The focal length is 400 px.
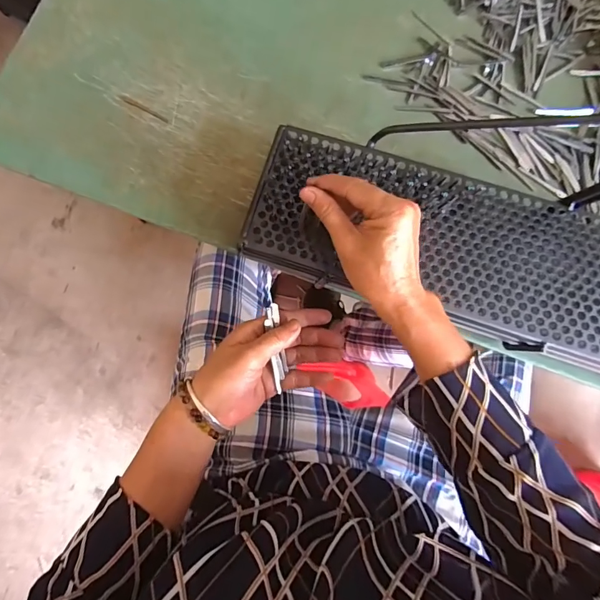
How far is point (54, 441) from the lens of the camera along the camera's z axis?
992 millimetres

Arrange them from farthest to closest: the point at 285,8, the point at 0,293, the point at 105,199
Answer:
the point at 0,293 → the point at 285,8 → the point at 105,199

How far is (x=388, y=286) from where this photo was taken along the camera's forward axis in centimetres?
31.1

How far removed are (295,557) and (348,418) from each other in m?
0.21

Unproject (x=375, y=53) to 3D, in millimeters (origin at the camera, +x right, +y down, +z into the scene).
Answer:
(98, -325, 498)

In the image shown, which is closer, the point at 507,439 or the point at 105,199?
the point at 507,439

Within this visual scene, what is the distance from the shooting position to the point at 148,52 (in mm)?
463

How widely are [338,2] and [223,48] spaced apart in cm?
16.9

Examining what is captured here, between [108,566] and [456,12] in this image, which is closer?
[108,566]

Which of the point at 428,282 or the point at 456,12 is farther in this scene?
the point at 456,12

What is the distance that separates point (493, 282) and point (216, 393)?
0.929 feet

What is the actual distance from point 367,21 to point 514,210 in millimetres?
318

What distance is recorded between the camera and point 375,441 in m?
0.49

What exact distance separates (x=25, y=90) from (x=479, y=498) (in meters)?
0.63

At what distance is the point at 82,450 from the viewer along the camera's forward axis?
998 mm

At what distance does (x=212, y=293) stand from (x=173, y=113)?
0.781ft

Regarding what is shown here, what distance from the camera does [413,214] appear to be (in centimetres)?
30.0

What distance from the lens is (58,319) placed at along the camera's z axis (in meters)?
1.00

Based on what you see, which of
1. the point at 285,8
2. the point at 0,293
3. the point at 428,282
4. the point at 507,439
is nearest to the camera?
the point at 507,439

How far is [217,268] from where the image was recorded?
0.53 meters

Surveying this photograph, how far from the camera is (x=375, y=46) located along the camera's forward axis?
49.9 centimetres

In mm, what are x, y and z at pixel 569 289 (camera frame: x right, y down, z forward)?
(255, -14, 414)

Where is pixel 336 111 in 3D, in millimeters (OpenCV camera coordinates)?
(45, -240, 484)
